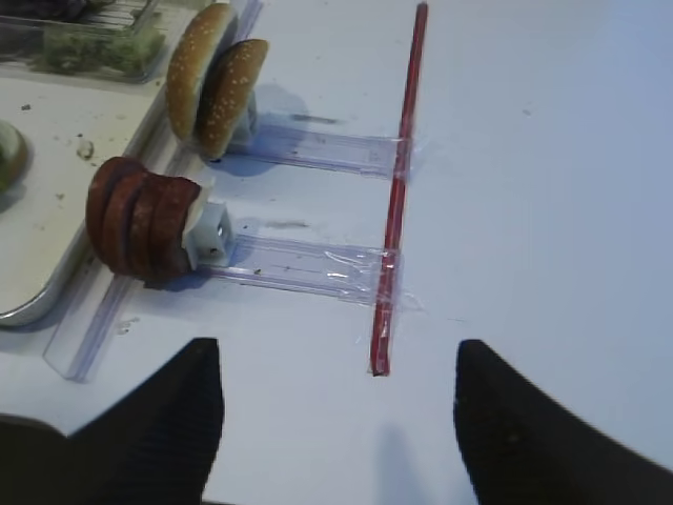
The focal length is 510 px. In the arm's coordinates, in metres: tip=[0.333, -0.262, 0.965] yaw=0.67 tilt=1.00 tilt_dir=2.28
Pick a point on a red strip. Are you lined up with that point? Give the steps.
Red strip: pixel (380, 358)
Where the gripper would land, going straight down: (352, 502)
Offset right in the picture ≈ 0.018 m
Offset up in the picture ≈ 0.075 m
Picture right, in the arm's axes = (cos(yaw), sin(yaw)) = (cos(0.67), sin(0.67)) = (0.784, 0.621)
Picture up, in the arm's axes = (-sin(yaw), cos(yaw)) = (-0.621, 0.784)
Move = offset right * picture right + offset up * picture up = 0.018 * (0.784, 0.621) + 0.075 * (-0.621, 0.784) = (-0.032, 0.070) m
Goal = tip + move = (0.333, -0.262) + (-0.032, 0.070) = (0.301, -0.192) m
Distance to move = sqrt((-0.032)^2 + 0.070^2) = 0.077 m
Lined up (within 0.02 m)? 0.077 >= 0.02, so no
